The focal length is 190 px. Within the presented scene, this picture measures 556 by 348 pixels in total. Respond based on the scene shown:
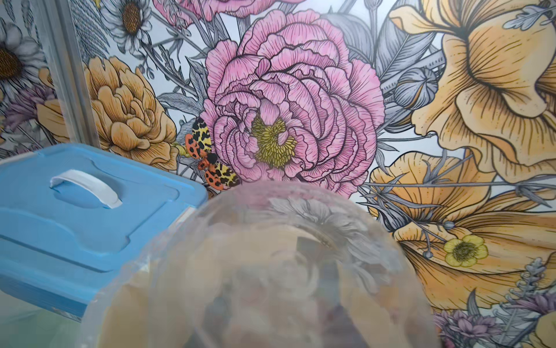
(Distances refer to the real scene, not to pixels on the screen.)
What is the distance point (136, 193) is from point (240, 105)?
0.754ft

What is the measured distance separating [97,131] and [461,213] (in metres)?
0.782

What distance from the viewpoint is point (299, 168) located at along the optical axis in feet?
1.205

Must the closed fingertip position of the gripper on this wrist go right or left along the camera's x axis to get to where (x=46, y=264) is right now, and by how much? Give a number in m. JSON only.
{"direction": "left", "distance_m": 0.250}

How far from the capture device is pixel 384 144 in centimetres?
30.7

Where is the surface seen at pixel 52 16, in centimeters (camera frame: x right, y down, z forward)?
(-42.4, -29.7, 37.6)

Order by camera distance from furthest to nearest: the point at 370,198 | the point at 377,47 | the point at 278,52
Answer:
the point at 370,198 → the point at 278,52 → the point at 377,47

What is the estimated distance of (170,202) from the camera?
0.336m

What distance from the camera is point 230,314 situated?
0.321ft

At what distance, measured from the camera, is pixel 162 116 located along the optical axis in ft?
1.355

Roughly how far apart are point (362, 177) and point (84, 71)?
24.11 inches

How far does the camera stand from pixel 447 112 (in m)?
0.267

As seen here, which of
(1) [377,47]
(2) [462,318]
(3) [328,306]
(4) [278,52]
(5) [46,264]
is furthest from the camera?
(2) [462,318]

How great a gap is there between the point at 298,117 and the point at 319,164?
0.280ft

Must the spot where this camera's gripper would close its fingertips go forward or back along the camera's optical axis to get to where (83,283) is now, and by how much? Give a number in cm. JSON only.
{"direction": "forward", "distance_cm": 11.4}

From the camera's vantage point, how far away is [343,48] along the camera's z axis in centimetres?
27.5

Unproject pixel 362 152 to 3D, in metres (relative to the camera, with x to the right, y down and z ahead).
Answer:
(0.149, -0.044, 0.322)

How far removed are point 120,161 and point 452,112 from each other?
0.567 m

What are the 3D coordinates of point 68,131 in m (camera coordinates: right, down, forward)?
(-0.487, -0.112, 0.463)

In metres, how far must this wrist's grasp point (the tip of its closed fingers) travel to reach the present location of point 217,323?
0.031

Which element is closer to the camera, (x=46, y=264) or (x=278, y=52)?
(x=46, y=264)

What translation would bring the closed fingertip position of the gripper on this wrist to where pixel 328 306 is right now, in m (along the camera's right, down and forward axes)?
(0.029, 0.011, 0.008)

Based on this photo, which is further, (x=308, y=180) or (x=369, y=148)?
(x=308, y=180)

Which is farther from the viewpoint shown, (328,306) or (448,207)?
(448,207)

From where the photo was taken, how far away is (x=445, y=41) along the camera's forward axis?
9.47 inches

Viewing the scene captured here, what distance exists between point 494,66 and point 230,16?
1.176 ft

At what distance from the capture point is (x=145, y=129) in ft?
1.442
